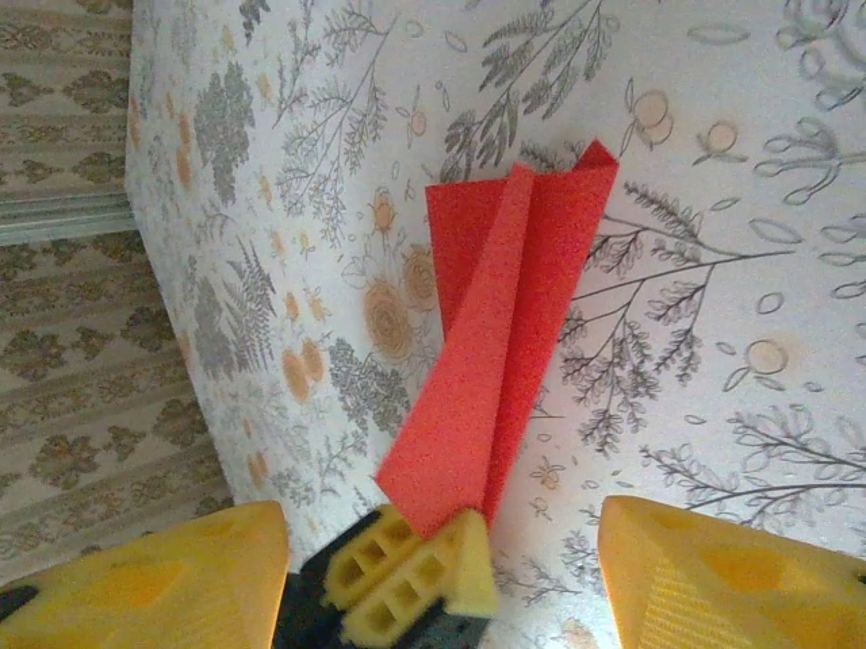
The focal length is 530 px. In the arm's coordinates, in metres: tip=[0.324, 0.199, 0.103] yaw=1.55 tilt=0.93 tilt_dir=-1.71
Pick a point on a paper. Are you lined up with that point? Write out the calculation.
Paper: at (506, 284)
Spot straight below the gripper: (703, 383)
Offset right in the image ≈ -0.053 m
Offset up in the image ≈ 0.021 m
Image right, in the arm's axes = (cos(yaw), sin(yaw)) = (cos(1.55), sin(1.55)) = (0.021, 1.000)
Image up, in the arm's axes = (-sin(yaw), cos(yaw)) = (-1.000, 0.021)
Move = offset right × image right + offset up × image up = -0.053 × (0.021, 1.000) + 0.021 × (-1.000, 0.021) = (-0.022, -0.053) m
New position = tip + move = (0.324, 0.199) + (-0.022, -0.053) = (0.302, 0.146) m
Distance to move = √((-0.022)² + (-0.053)²) = 0.057 m
Lined up (within 0.02 m)? 0.057 ≥ 0.02, so no
